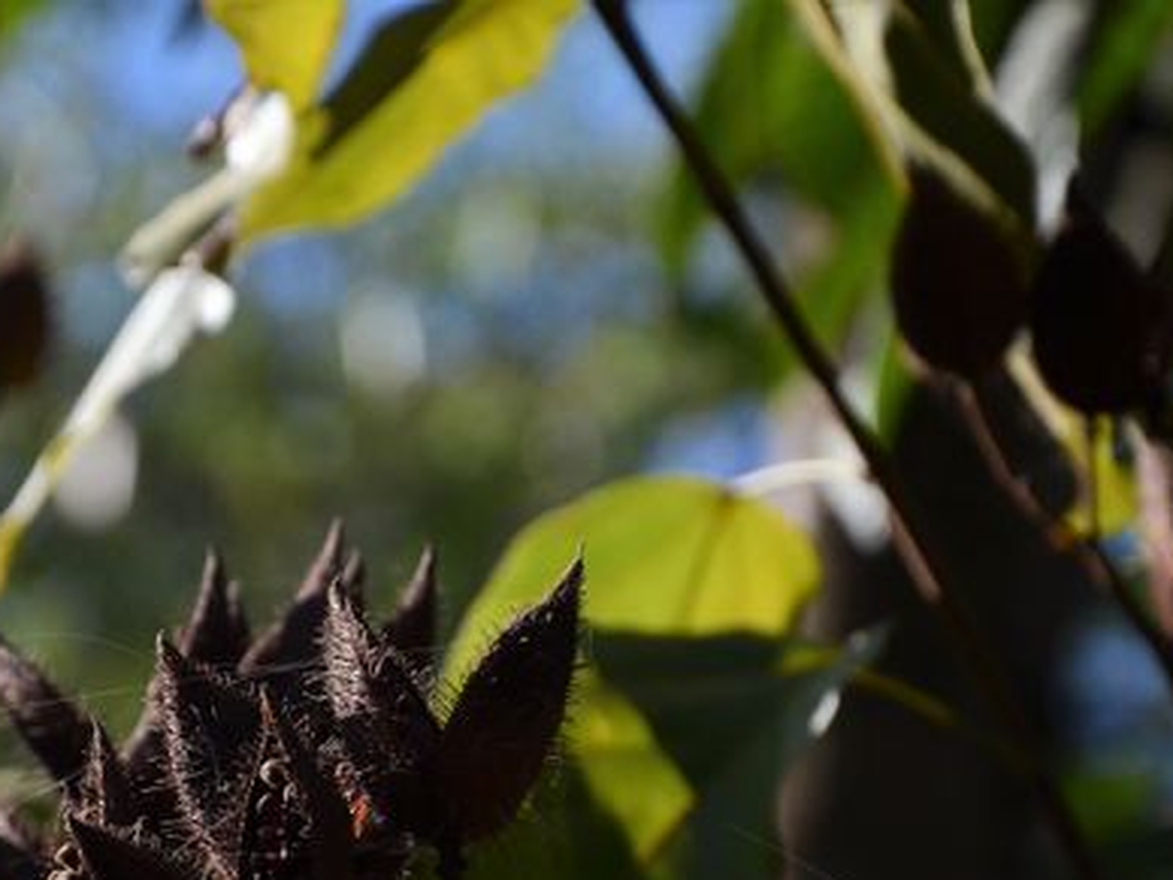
real length of the spiky seed pod at (512,712)?
A: 0.4 cm
B: 0.9 cm
C: 1.8 cm
D: 3.9 cm
D: 3.9 cm
